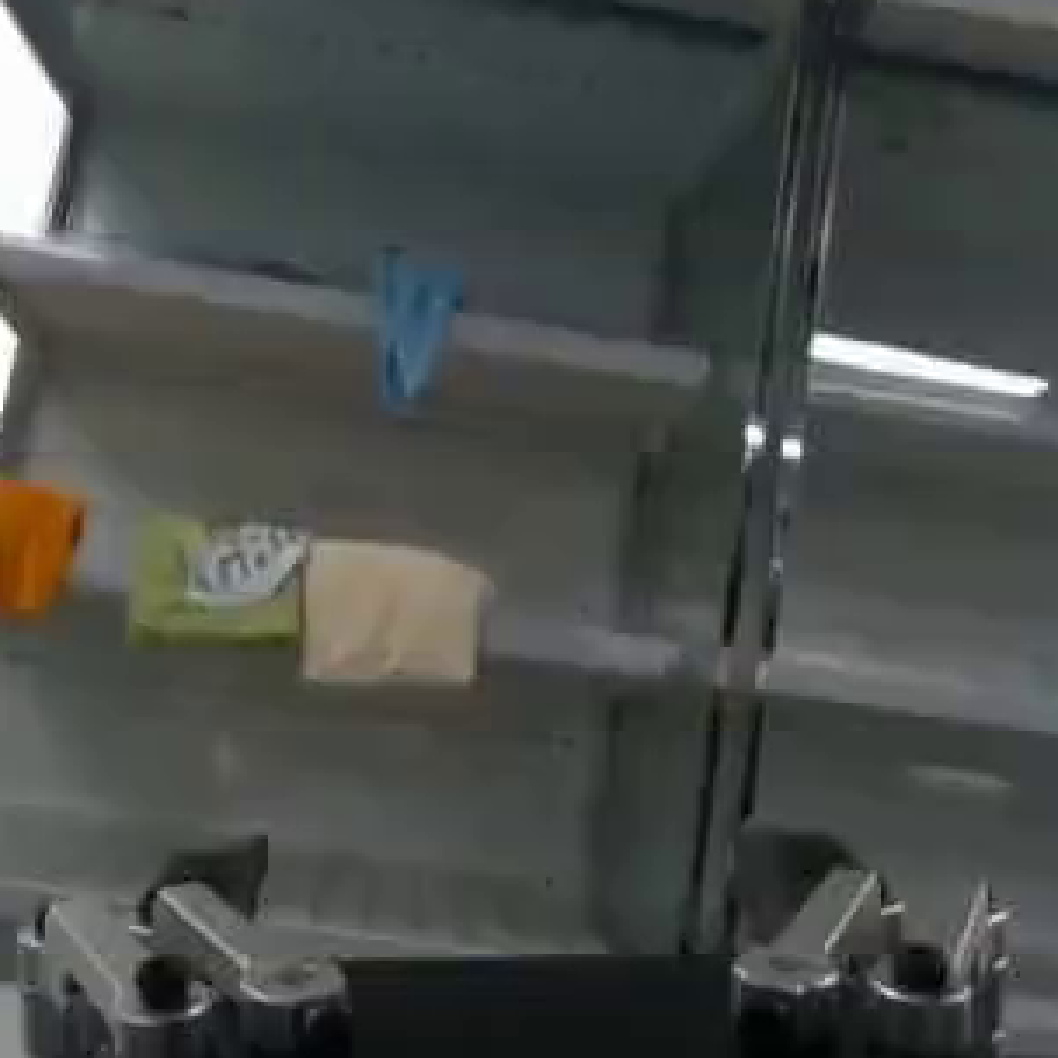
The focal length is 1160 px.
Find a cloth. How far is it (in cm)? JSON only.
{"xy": [398, 596], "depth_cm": 126.5}
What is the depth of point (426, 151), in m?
1.648
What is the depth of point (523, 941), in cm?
132.0
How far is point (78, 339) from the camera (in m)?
1.561
